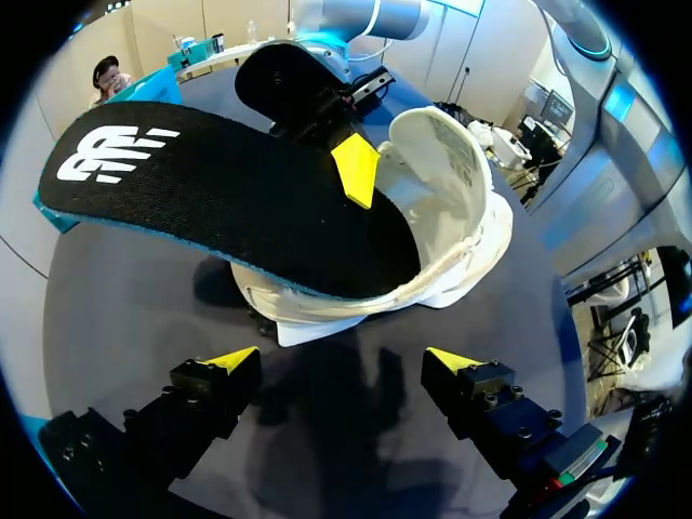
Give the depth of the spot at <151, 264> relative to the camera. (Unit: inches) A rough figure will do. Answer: 8 inches
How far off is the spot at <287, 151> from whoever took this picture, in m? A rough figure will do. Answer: 0.09 meters
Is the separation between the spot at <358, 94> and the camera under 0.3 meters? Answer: Yes
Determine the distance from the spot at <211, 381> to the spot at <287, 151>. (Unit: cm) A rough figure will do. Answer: 10 centimeters
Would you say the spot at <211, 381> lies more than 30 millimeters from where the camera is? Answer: Yes
